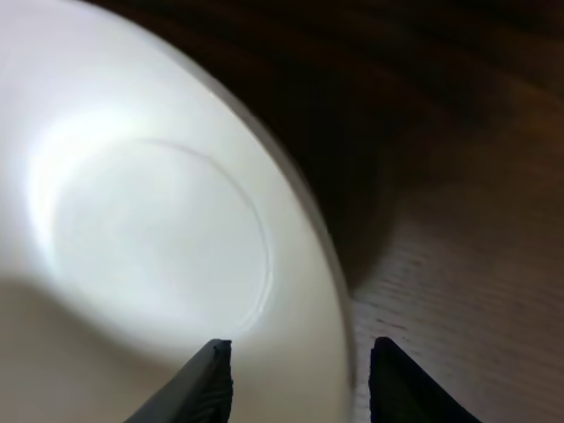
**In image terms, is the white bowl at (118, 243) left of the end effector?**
Yes

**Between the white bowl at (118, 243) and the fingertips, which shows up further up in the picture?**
In the picture, the white bowl at (118, 243) appears further up.

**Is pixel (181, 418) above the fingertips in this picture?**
No.

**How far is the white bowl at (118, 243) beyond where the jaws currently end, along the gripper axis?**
The white bowl at (118, 243) is 8 cm ahead.

